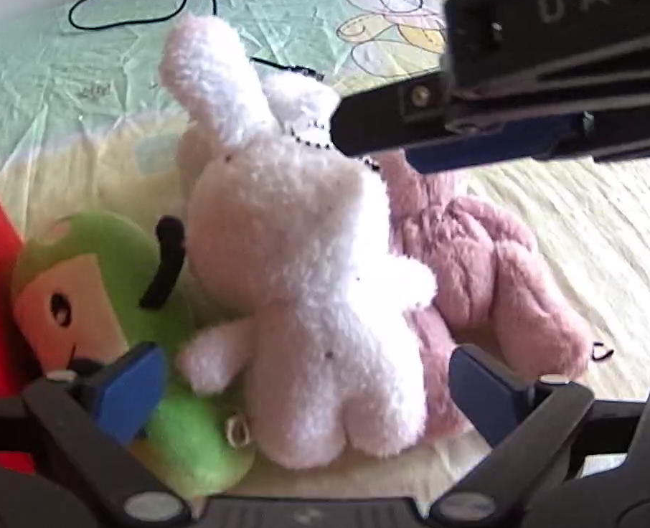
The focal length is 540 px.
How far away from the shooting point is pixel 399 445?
0.19 metres

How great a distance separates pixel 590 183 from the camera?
314 millimetres

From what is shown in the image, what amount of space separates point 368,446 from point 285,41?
13.72 inches

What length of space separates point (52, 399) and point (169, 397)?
9.3 cm

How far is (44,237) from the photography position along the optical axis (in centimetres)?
20.0

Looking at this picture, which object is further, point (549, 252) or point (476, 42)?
point (549, 252)

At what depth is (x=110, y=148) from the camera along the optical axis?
1.144ft

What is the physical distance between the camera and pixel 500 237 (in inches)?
9.87

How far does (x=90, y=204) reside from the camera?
0.32m

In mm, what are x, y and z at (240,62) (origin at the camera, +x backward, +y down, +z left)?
(-175, -70, 29)

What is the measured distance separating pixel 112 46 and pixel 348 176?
37.1 centimetres

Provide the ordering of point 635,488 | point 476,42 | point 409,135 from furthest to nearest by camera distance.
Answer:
point 409,135 → point 476,42 → point 635,488

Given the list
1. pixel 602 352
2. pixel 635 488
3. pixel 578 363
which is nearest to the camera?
pixel 635 488

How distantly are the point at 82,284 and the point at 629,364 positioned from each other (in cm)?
25.6

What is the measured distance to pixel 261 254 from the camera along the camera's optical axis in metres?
0.17

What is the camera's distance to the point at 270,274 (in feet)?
0.57

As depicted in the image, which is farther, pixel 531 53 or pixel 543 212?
pixel 543 212

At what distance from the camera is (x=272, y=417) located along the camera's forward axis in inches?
7.26

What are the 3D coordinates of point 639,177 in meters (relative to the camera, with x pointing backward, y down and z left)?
(-0.316, -0.055, -0.216)

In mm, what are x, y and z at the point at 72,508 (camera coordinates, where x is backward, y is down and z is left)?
(-57, 31, 31)

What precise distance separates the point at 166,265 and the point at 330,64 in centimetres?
26.4

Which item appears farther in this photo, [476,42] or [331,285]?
[331,285]

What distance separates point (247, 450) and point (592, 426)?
0.456 ft
